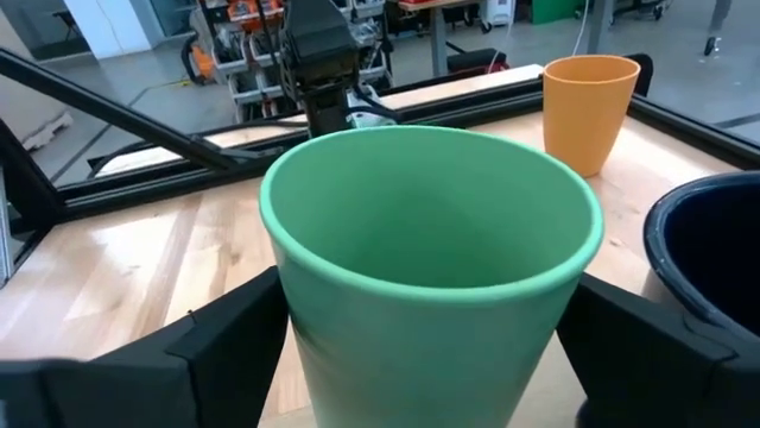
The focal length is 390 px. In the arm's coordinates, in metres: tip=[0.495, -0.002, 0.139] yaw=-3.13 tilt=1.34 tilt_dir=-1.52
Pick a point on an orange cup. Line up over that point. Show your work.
Orange cup: at (589, 107)
Where the gripper would land: below the image
Error right in the image: about 0.164 m
Error up in the image: about 0.250 m
Image right, in the arm's axes = (cos(yaw), sin(yaw)) = (cos(-3.13), sin(-3.13)) = (-1.000, -0.012)
Image up, in the arm's axes = (-sin(yaw), cos(yaw)) = (0.012, -1.000)
Move = error right * image right + error up * image up = 0.164 * (-1.000, -0.012) + 0.250 * (0.012, -1.000) = (-0.161, -0.252) m
Target = tip + move = (0.495, -0.002) + (-0.161, -0.252) = (0.334, -0.254) m
Distance to move = sqrt((-0.161)^2 + (-0.252)^2) = 0.299 m
Lined up to begin with (within 0.02 m)? 0.299 >= 0.02, so no
